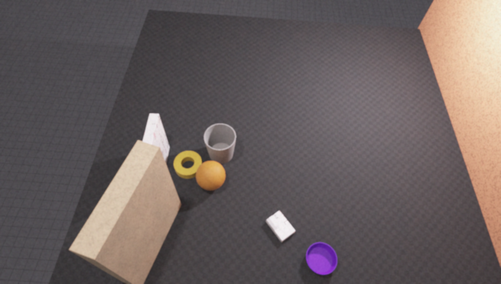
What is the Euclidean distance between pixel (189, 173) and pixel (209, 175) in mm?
72 millimeters.
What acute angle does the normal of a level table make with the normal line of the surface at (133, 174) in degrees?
0°.
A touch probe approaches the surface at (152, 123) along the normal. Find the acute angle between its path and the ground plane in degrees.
90°.
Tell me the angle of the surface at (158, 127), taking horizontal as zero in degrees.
88°.
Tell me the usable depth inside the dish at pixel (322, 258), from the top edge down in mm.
16 millimeters.
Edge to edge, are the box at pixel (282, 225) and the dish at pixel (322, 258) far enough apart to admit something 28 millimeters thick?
Yes.
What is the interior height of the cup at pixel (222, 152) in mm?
71 millimeters.
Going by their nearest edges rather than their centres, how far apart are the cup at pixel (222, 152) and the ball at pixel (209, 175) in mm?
13 millimeters.
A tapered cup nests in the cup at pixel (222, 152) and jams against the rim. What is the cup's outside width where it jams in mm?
69 millimeters.
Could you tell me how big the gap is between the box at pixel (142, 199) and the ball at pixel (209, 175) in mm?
53 millimeters.
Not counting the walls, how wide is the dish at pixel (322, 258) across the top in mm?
61 millimeters.
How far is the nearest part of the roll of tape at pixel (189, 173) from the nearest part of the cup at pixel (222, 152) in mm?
21 millimeters.
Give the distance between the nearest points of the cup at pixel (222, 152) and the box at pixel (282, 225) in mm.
170 millimeters.
